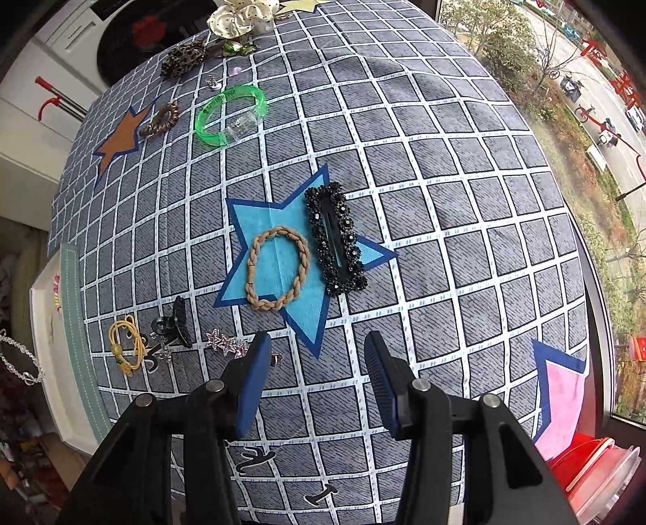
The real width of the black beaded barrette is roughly 3 cm.
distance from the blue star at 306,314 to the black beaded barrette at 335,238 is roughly 6 cm
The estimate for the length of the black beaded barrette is 8 cm.
